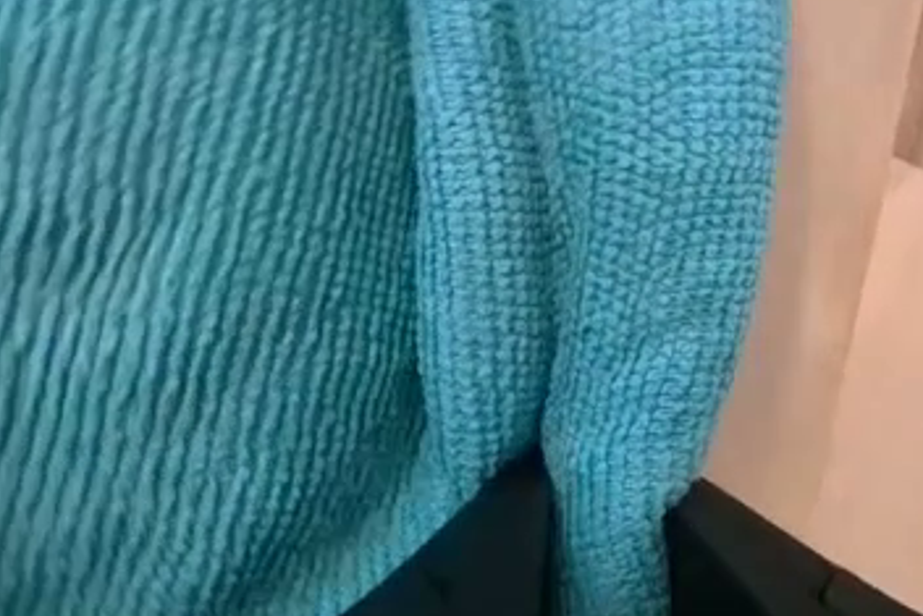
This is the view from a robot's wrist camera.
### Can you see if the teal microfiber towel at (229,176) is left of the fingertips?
yep

